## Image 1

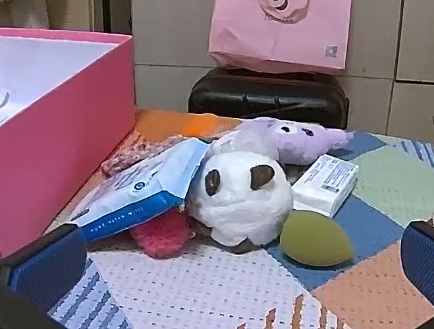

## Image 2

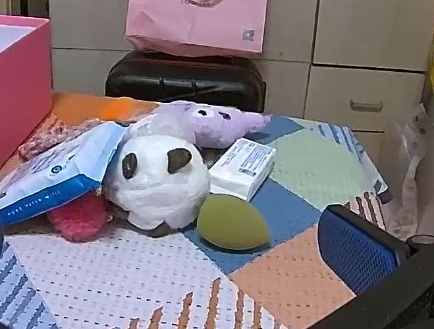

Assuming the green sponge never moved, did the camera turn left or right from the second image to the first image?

left

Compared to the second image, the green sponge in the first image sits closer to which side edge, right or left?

right

